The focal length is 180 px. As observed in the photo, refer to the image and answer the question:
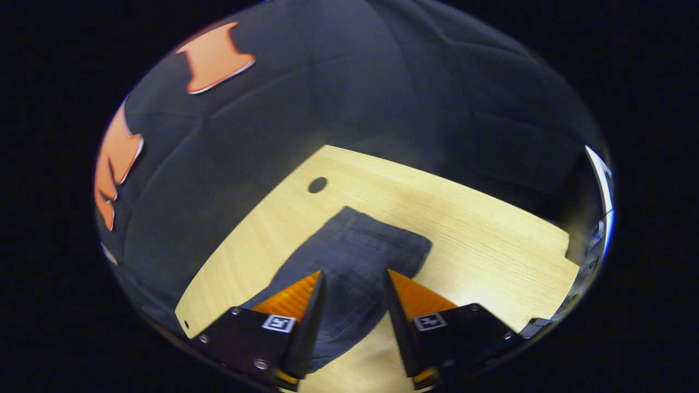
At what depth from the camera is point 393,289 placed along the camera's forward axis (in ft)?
0.361

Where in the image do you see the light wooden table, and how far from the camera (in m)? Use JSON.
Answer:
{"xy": [480, 229], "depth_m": 0.225}

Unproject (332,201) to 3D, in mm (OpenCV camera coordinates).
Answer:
(-39, 1, 365)

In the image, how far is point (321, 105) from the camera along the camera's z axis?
1.389ft

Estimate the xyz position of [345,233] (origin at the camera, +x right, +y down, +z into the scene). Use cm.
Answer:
(-0.8, 6.3, 29.0)

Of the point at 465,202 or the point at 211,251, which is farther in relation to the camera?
the point at 211,251

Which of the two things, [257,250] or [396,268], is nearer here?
[396,268]

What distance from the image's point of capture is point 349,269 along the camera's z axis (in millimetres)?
241

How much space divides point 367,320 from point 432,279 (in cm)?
10.9

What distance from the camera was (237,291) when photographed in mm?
268

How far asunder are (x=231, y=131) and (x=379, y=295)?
1.477ft

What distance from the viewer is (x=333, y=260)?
26.0 cm

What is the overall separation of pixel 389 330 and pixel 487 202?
289mm

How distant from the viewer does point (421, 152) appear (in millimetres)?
702

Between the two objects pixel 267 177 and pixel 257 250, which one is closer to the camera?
pixel 257 250

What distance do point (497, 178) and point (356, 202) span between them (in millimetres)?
895

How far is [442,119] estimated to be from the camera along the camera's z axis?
60.6 centimetres

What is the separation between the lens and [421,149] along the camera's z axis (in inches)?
27.26
